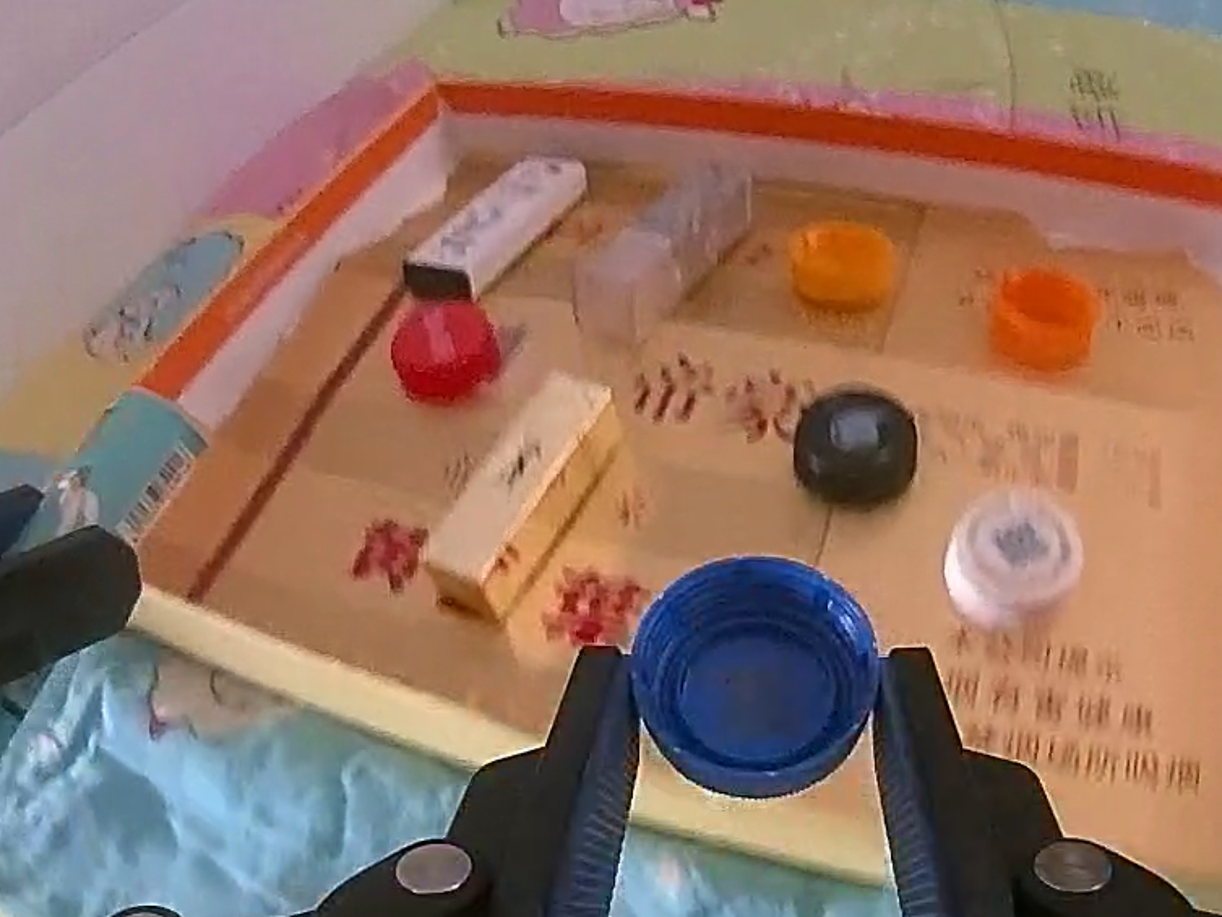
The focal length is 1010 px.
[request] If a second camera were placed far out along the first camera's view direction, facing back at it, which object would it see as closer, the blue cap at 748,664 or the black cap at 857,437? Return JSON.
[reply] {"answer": "the black cap"}
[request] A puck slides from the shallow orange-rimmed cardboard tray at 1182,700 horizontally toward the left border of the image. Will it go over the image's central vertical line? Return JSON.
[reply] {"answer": "yes"}
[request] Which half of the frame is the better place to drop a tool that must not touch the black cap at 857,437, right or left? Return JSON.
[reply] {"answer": "left"}
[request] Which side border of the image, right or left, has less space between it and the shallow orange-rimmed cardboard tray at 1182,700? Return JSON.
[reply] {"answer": "right"}
